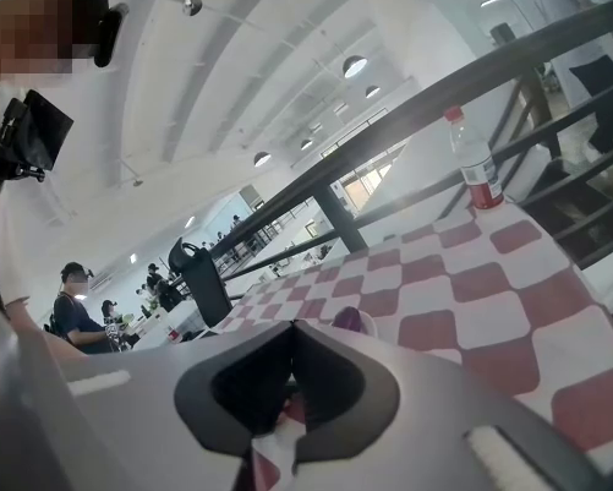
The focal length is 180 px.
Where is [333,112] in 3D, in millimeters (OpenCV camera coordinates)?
(949, -4401, 5276)

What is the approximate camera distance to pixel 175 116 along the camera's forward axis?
2.934 m

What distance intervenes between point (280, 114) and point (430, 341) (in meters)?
6.123

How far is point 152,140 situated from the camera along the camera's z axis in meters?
2.931

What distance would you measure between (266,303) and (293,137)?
6.840m

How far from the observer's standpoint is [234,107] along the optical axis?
12.574ft

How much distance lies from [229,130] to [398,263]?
18.072ft

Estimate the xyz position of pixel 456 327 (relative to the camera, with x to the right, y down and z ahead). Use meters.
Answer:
(0.222, 0.122, 0.223)

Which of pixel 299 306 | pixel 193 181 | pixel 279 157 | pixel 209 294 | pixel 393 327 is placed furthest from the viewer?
pixel 279 157

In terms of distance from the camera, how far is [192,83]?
2496mm

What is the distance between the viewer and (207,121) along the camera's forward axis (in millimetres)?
3636

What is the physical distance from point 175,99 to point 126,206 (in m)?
2.740

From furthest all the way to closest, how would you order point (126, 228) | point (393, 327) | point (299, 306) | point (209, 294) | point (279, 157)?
point (279, 157)
point (126, 228)
point (209, 294)
point (299, 306)
point (393, 327)

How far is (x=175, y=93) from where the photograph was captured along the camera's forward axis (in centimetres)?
240.2

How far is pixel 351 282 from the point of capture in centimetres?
47.8

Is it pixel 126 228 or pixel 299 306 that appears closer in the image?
pixel 299 306

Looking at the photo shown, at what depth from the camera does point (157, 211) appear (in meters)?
3.769

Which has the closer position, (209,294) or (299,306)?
(299,306)

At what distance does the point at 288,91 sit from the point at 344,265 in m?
5.654

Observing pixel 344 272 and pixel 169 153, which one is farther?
pixel 169 153

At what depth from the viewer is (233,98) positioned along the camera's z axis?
11.468 ft

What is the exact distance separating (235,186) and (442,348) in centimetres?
577.0

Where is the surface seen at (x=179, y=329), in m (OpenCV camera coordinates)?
(-0.925, 0.637, 1.129)
